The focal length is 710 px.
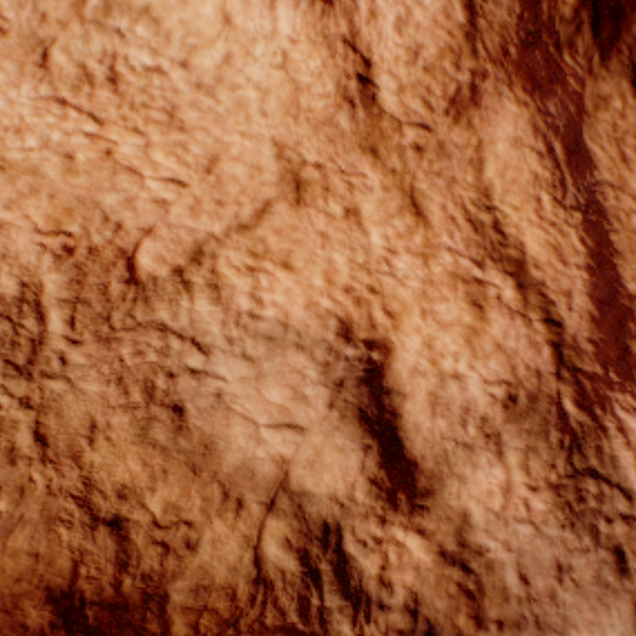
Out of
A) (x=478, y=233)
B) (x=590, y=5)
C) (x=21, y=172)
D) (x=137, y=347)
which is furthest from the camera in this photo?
(x=590, y=5)

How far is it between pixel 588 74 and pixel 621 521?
1956mm

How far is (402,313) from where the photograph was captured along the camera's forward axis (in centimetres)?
211

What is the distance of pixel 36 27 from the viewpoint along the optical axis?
7.92 feet

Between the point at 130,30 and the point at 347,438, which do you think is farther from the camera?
the point at 130,30

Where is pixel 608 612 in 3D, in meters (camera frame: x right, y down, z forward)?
(0.83, 0.84, 1.89)

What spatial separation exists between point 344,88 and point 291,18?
11.2 inches

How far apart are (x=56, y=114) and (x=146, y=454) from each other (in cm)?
109

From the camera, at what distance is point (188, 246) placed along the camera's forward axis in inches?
80.7

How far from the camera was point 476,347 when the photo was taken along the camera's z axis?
2114mm

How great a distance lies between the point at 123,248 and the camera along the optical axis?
78.0 inches

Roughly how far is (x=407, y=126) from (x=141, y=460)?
4.92ft

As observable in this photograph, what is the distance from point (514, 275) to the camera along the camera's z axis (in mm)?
2353

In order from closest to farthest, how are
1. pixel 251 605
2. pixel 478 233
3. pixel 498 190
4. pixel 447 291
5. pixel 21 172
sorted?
pixel 251 605 → pixel 21 172 → pixel 447 291 → pixel 478 233 → pixel 498 190

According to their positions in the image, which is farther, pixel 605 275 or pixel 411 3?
pixel 411 3

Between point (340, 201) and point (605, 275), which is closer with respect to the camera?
point (340, 201)

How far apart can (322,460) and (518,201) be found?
1299mm

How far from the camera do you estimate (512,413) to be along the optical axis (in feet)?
6.64

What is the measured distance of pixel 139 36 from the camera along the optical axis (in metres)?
2.46

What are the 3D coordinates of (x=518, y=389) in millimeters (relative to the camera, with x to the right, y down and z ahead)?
(597, 219, 2066)

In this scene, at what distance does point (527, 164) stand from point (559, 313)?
25.5 inches

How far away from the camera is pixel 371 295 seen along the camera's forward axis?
2116 mm

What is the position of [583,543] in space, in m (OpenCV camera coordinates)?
(0.77, 0.65, 1.94)
